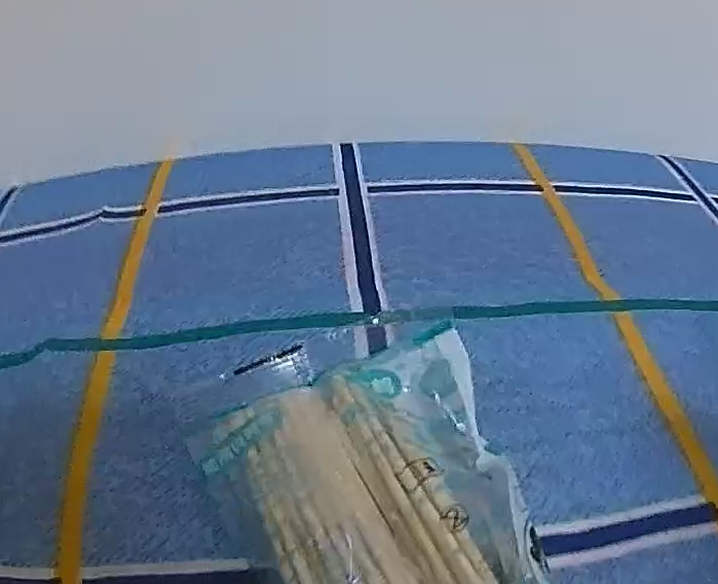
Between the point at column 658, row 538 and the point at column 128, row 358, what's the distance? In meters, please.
about 0.183 m
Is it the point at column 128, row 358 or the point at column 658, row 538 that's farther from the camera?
the point at column 128, row 358
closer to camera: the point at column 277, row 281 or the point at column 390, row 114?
the point at column 277, row 281
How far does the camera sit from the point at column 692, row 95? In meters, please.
about 0.305 m
